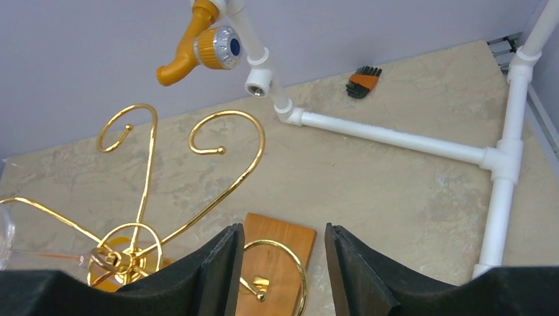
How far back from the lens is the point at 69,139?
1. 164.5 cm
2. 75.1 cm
2.
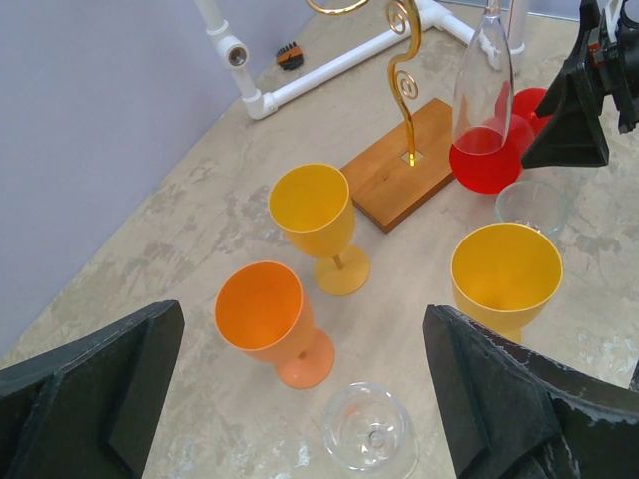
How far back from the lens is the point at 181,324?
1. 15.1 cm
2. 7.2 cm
1.
